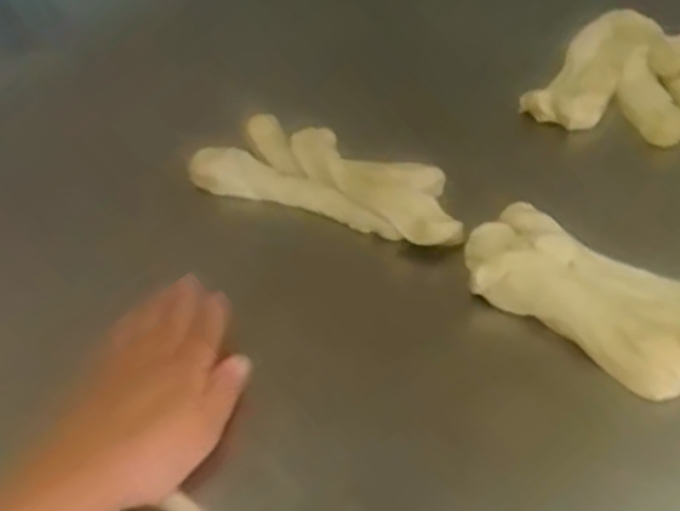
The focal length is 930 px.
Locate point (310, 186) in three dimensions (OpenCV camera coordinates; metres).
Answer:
(-0.021, -0.051, 0.691)

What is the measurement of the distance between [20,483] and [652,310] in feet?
1.23

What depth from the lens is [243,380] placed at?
0.55 meters

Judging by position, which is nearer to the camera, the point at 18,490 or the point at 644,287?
the point at 18,490

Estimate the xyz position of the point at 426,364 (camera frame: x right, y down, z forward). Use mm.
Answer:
(53, 67, 569)

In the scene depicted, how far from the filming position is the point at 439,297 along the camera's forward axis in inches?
24.66

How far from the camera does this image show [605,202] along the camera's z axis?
76.1 centimetres

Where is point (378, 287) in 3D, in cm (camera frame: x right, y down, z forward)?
(2.6, 2.1, 63.0)

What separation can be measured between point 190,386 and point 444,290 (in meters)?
0.19

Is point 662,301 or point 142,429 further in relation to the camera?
point 662,301

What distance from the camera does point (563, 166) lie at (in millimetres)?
776

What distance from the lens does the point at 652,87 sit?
786 mm

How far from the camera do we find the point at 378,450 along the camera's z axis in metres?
0.52

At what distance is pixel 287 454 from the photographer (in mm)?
515

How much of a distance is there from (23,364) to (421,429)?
0.47 metres

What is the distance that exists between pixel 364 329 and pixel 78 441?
189 mm

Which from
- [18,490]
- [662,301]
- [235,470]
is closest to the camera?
[18,490]

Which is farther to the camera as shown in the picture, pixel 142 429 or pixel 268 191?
pixel 268 191

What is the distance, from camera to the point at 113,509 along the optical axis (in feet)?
1.58

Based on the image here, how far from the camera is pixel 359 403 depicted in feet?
1.78

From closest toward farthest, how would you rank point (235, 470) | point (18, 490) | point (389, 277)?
point (18, 490) → point (235, 470) → point (389, 277)

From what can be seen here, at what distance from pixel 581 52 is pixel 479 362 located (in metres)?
0.38

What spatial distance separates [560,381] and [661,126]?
0.30 metres
